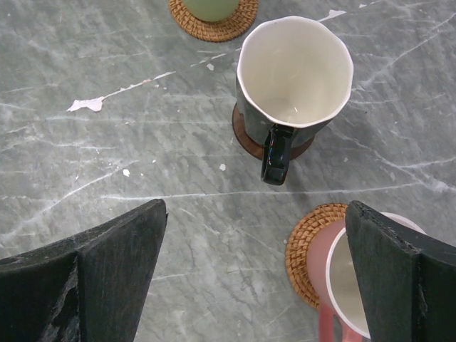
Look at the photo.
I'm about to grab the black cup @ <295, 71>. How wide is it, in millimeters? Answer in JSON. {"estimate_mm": 74}
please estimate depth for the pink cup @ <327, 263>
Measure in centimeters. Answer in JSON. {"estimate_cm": 20.1}
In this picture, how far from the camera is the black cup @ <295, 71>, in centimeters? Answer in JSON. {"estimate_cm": 26.6}
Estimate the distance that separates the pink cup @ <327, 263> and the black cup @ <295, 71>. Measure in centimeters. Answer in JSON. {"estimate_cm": 16.0}
